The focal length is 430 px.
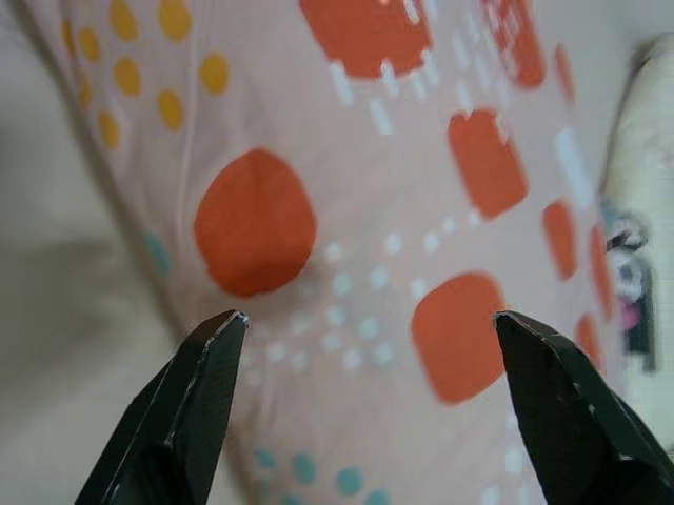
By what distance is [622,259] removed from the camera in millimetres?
536

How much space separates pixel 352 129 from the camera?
173mm

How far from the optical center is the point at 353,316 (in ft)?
0.606

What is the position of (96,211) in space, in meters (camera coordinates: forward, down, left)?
(0.243, -0.023, 0.140)

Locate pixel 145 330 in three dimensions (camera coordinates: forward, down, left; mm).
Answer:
(254, 47, 116)

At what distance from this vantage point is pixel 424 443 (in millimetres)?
187

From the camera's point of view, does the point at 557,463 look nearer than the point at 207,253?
Yes

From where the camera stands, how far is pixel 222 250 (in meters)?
0.194

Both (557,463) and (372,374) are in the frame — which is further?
(372,374)

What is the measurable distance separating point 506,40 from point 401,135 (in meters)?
0.094

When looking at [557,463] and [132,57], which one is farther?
[132,57]

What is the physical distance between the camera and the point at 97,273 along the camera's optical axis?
9.56 inches

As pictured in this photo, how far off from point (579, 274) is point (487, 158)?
9.4 centimetres

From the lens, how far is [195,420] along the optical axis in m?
0.076

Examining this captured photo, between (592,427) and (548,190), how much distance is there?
17.6 centimetres

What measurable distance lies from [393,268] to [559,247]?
0.102 metres

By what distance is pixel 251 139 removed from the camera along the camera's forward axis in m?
0.178

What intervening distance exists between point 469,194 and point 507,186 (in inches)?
0.98

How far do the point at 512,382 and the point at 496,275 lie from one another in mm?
95

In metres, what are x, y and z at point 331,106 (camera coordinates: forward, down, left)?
(0.171, -0.058, 0.004)

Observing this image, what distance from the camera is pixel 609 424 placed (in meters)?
0.070
